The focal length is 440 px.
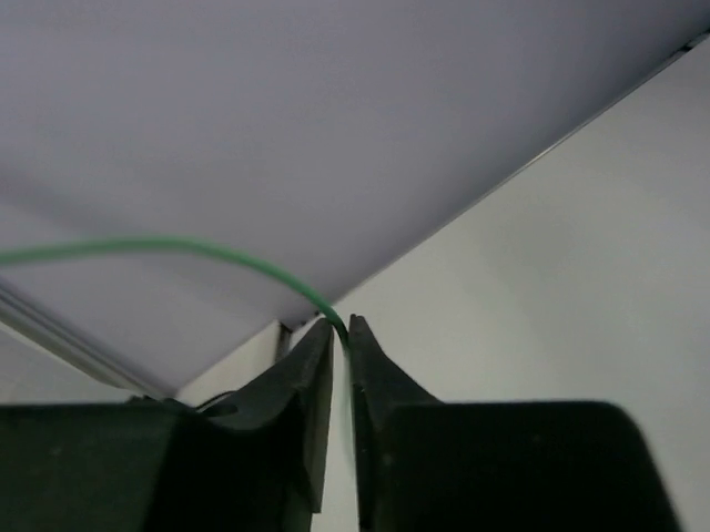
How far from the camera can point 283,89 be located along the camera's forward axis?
1.844ft

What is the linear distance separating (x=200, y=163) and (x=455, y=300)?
1.309 feet

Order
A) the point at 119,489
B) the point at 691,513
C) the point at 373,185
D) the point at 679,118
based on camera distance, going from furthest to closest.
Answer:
the point at 373,185
the point at 679,118
the point at 691,513
the point at 119,489

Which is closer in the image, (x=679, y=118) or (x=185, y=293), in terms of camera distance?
(x=679, y=118)

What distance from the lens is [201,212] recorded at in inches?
25.44

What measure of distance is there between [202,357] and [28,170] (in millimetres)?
393

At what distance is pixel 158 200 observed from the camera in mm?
636

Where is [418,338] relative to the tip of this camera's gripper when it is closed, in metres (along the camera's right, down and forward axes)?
(0.069, 0.053, 0.307)

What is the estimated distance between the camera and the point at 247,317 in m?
0.743

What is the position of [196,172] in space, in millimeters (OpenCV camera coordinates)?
(-226, -137, 616)

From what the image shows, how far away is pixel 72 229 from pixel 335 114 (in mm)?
435

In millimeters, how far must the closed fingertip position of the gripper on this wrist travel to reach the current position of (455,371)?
265

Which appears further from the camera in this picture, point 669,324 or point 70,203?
point 70,203

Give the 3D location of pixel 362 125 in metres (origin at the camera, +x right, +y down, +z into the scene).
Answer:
(0.007, -0.192, 0.585)

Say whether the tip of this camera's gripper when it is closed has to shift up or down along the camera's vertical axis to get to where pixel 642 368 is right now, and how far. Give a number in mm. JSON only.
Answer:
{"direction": "down", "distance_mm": 44}

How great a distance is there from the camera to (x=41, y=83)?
0.552 meters

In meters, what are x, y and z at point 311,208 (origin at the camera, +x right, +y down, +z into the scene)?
(-0.067, -0.089, 0.644)

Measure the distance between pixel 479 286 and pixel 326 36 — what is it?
354 millimetres

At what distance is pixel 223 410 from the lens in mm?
73

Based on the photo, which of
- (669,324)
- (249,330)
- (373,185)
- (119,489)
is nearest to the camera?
(119,489)

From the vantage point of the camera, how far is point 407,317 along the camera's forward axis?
0.494 meters

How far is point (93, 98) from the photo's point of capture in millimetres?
563

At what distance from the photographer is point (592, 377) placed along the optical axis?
11.64 inches

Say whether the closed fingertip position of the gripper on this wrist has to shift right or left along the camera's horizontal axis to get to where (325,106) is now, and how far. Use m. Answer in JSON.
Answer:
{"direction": "left", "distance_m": 0.036}

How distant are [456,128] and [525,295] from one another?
28.8cm

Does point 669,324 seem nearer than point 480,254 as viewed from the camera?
Yes

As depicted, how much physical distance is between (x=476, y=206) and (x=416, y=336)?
19.9cm
